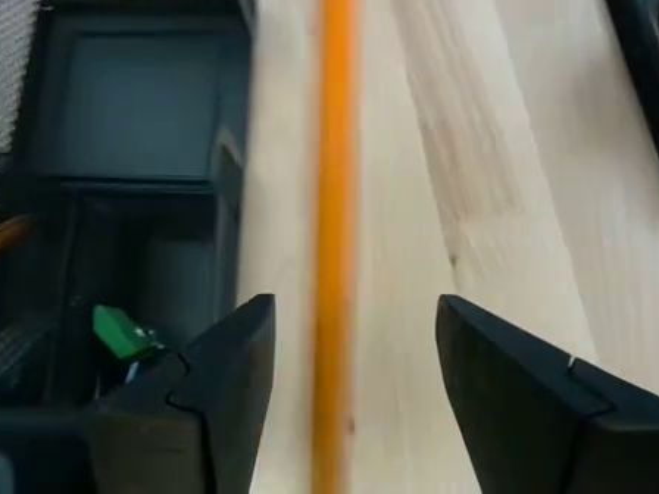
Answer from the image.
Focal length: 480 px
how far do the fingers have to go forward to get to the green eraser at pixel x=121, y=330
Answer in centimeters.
5.4 centimeters
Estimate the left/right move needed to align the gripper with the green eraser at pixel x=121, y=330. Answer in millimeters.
75 millimeters to the left
